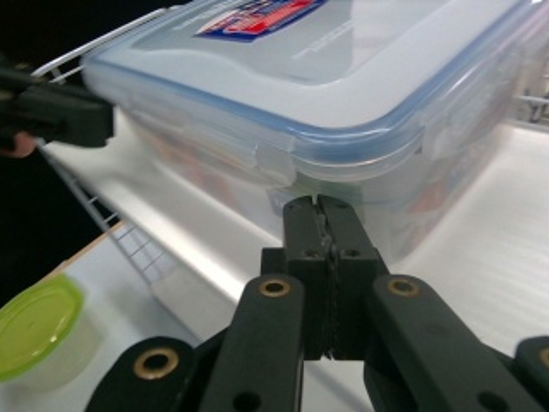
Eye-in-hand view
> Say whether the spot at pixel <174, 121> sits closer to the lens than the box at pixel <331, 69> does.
no
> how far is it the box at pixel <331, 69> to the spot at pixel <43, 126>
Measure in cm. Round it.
17 cm
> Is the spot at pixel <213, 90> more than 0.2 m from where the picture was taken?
no
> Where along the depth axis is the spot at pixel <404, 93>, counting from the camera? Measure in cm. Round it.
9 cm
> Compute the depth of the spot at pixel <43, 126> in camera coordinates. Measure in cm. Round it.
20 cm
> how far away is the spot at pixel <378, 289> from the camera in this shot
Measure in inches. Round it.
3 in
